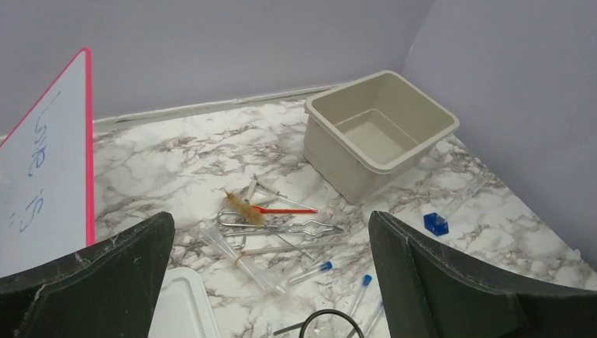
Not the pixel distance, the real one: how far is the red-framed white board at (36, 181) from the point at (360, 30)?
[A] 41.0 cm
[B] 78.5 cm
B
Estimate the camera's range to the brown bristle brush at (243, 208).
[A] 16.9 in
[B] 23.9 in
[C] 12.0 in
B
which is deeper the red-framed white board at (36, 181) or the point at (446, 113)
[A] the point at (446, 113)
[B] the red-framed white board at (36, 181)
A
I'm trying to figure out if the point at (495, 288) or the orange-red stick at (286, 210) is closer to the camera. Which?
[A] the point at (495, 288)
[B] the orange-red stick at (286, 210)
A
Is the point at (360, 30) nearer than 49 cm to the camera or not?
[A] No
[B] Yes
A
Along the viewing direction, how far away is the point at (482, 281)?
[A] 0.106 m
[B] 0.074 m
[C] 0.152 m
B
